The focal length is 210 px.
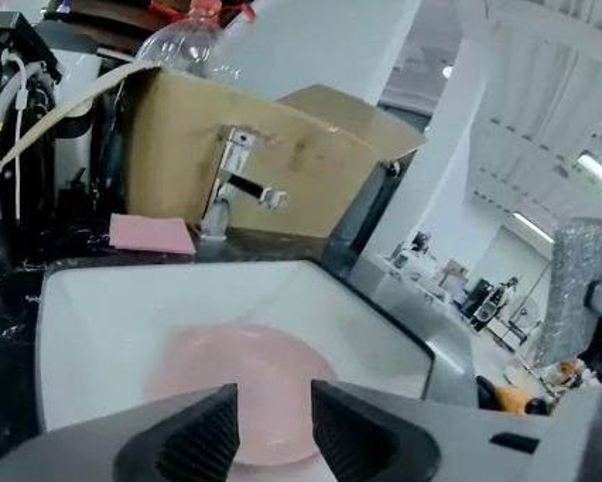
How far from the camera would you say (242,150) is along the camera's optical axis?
29.1 centimetres

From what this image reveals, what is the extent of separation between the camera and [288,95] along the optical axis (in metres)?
0.868

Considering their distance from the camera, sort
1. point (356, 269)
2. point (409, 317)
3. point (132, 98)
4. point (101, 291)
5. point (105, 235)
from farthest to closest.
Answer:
point (356, 269), point (409, 317), point (132, 98), point (105, 235), point (101, 291)

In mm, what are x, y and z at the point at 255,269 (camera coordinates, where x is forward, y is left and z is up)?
(332, 73, -44)

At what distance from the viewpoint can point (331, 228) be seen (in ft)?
2.240

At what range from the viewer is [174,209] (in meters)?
0.318

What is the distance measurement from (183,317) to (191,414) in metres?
0.161

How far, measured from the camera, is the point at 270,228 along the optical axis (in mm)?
493

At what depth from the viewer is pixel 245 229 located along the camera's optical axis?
1.418 ft

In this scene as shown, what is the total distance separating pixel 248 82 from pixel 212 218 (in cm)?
140.6

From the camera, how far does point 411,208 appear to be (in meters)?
1.483

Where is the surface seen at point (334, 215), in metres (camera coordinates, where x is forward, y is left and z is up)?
(0.643, -0.099, 0.076)

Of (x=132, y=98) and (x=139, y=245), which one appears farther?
(x=132, y=98)

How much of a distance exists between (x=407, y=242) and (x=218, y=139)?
1.565 metres

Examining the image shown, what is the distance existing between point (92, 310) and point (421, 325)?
0.543 metres

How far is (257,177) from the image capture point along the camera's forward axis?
15.21 inches

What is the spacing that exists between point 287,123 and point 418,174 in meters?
1.424

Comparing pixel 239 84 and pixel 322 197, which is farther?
pixel 239 84

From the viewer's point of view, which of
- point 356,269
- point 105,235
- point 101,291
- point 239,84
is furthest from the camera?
point 239,84

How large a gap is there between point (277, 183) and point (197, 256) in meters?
0.228

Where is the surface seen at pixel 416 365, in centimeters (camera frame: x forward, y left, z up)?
(26.6, -17.4, -17.4)

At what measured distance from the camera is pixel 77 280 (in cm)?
14.5

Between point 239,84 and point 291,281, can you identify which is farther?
point 239,84
